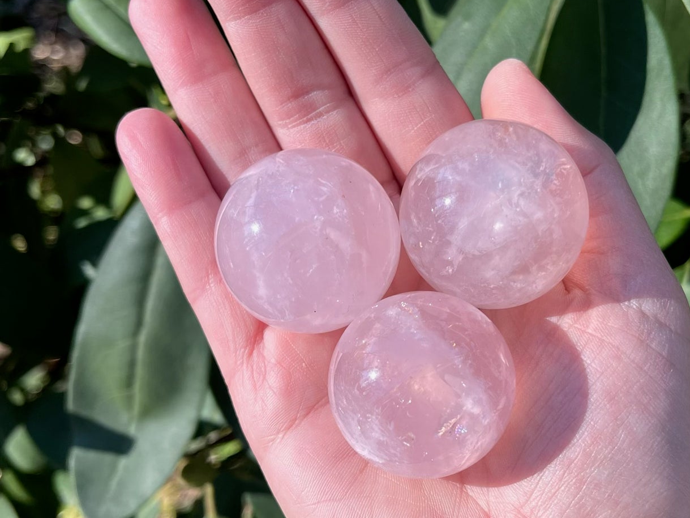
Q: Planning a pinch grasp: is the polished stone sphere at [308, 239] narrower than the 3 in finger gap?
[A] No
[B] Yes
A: B
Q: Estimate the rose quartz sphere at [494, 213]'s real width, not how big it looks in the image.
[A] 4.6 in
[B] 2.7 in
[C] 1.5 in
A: C
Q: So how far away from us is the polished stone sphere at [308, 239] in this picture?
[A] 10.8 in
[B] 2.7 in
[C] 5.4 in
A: A
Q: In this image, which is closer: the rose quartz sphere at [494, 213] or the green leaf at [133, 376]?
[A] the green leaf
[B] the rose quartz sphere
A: B
